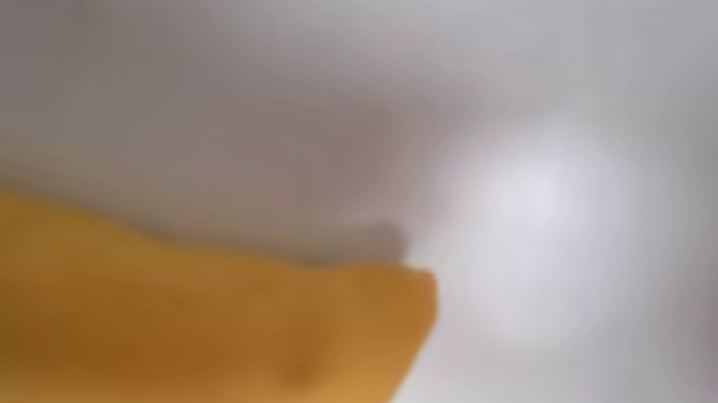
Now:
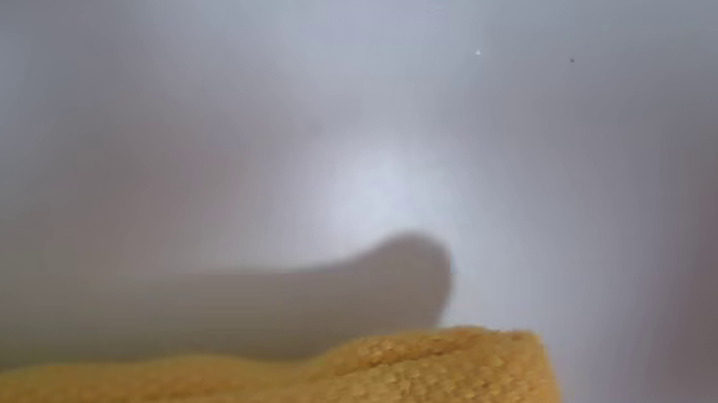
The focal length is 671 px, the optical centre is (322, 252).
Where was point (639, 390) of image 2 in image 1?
[584, 369]
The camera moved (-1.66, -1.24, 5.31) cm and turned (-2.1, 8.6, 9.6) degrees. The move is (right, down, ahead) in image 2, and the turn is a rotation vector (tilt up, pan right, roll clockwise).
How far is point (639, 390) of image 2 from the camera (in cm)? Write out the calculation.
In image 1: (584, 369)
Lens distortion: small
Without the rotation = (584, 369) rotated by (2.1, -8.6, -9.6) degrees = (486, 304)
Parallax in x = 486 - 639 = -153 px
Pixels from centre = 486 - 322 = 164 px
Depth = (focal length * move right - pixels from centre * move ahead) / parallax = (671 * (-1.66) - 164 * 5.31) / (-153) = (-1113.86 - 870.84) / (-153) = -1984.7 / (-153) = 13.0 cm
